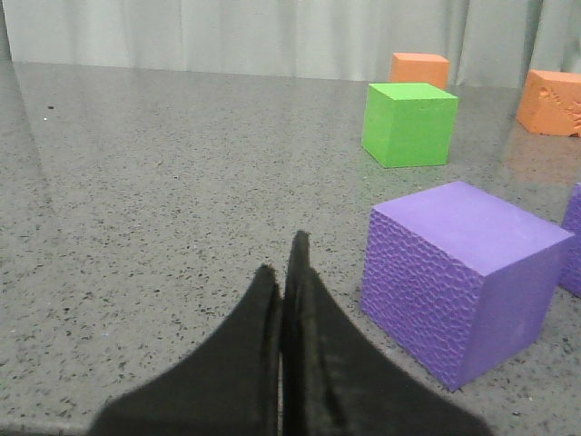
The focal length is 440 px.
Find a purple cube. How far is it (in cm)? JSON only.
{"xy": [463, 273], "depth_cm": 16.6}
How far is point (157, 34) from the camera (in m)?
0.719
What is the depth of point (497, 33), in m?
0.681
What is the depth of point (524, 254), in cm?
17.1
